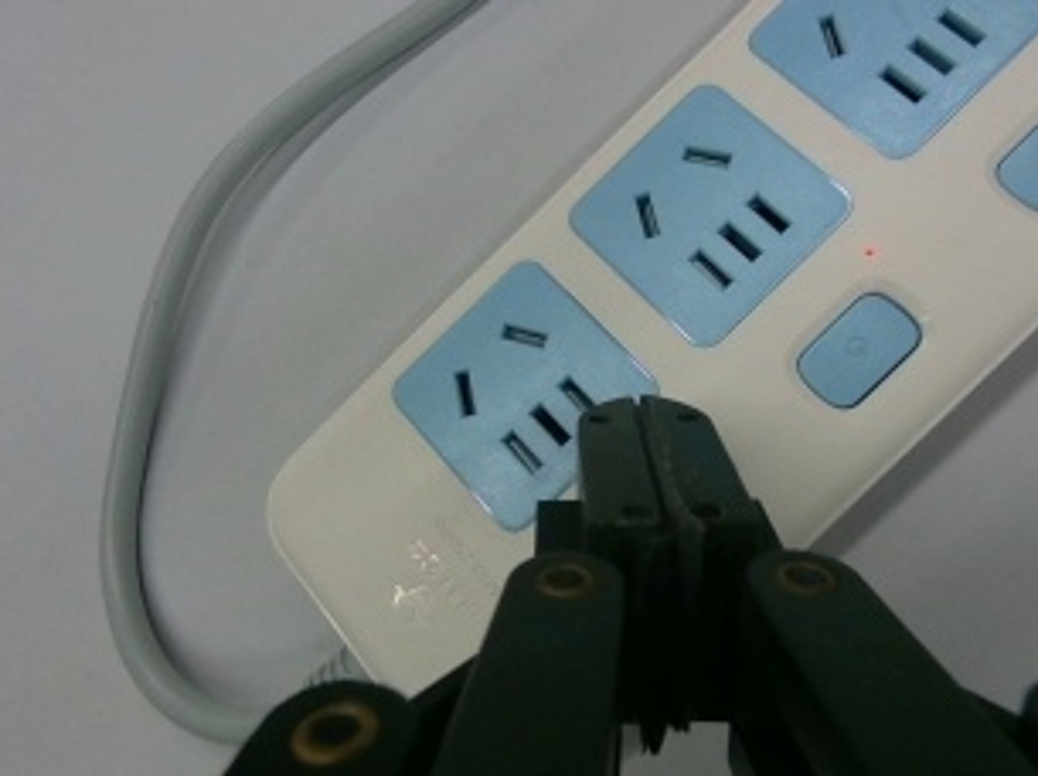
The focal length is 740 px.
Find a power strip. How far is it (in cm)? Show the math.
Position in the image: (896, 161)
Edge pixels: (610, 140), (904, 447)
Apparent size = √((904 − 610)² + (447 − 140)²) = 425 px
Real size ≈ 6.9 cm
Distance = focal length × real size / apparent size = 740 × 6.9 / 425 = 12.0 cm
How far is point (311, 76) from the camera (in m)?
0.172
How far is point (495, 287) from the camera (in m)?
0.125
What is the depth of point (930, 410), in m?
0.108
